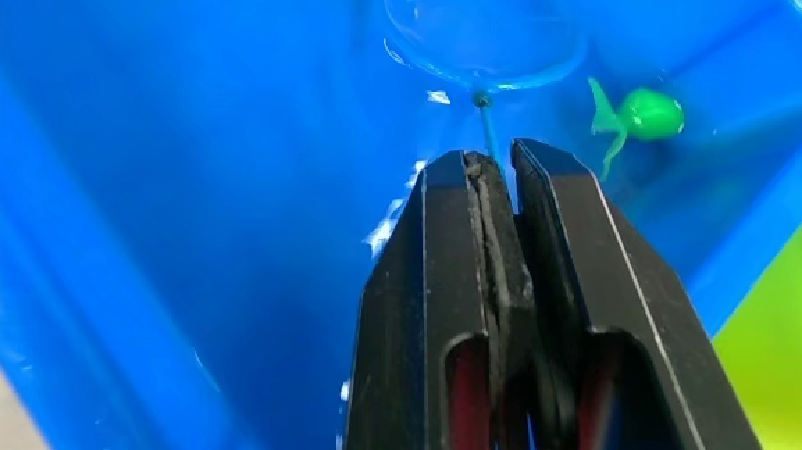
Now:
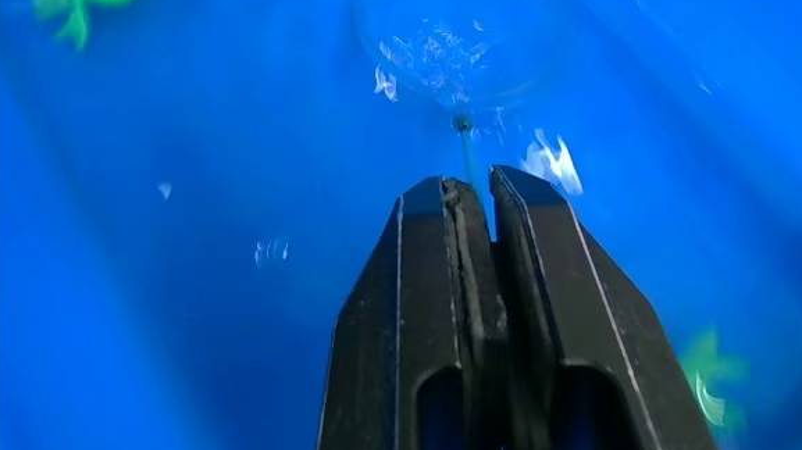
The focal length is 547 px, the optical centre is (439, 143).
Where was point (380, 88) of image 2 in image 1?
moved
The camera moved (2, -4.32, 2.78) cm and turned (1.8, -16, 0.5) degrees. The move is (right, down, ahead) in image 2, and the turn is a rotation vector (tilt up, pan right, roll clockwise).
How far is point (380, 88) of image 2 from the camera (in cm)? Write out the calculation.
In image 1: it moved, so can't triangulate
Estimated depth ≈ 15.3 cm
